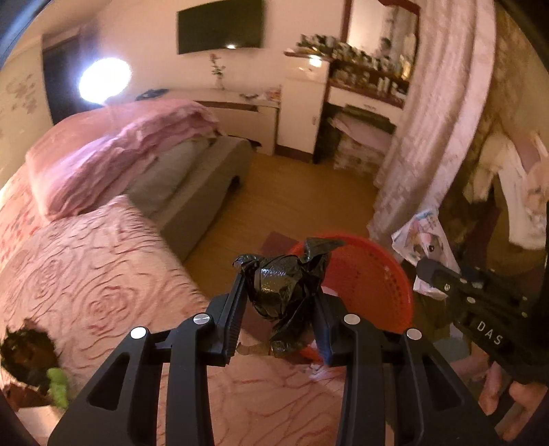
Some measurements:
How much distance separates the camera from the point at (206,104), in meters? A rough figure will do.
Estimated at 1.41 meters.
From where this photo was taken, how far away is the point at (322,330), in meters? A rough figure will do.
It's about 0.08 meters away.
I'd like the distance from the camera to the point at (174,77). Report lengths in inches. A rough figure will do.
Depth: 66 inches.
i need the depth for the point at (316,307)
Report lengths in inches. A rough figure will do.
3 inches or so.
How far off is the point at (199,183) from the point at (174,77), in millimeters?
Close to 1839 millimeters.
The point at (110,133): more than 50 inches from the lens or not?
No
